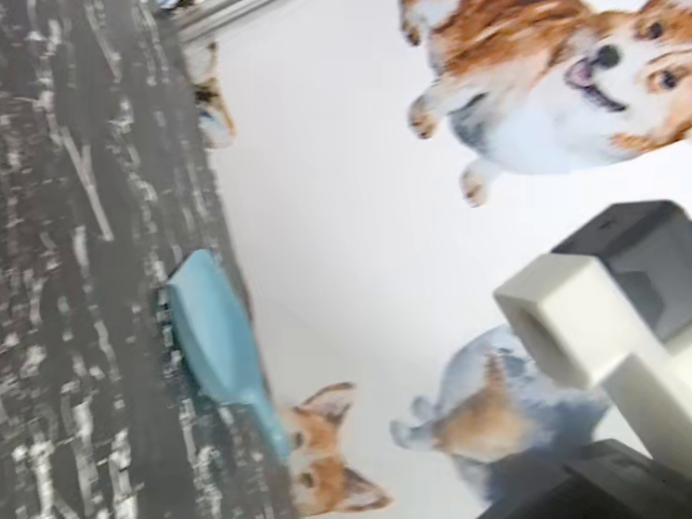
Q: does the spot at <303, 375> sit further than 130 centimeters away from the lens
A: No.
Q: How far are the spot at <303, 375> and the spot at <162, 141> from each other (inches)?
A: Roughly 12.8 inches.
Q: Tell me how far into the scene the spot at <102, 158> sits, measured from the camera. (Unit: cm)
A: Roughly 45.3 centimeters.
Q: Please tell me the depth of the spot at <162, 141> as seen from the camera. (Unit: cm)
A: Roughly 60.7 centimeters.
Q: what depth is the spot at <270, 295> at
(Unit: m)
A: Roughly 0.792 meters.
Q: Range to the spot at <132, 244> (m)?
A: Roughly 0.459 meters.
